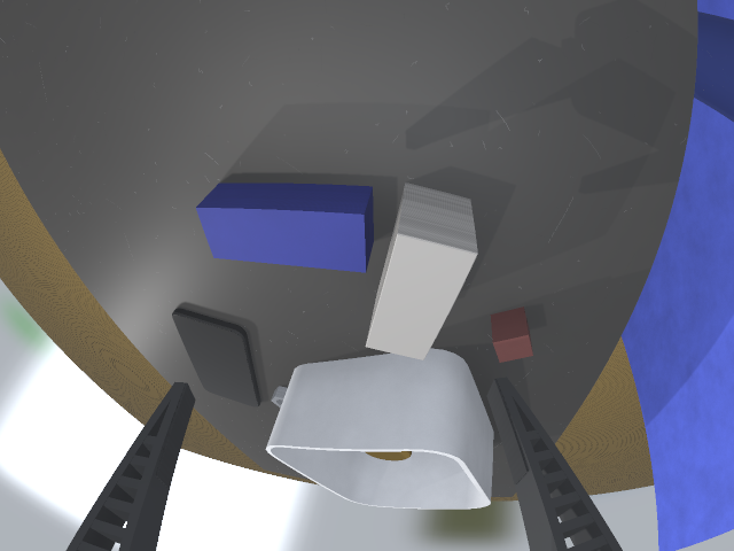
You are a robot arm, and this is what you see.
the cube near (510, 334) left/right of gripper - Right
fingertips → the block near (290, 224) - 10 cm
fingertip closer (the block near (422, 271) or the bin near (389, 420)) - The block
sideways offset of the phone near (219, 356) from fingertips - 12 cm left
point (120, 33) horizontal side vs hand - Left
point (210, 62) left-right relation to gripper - Left
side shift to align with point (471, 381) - 11 cm right
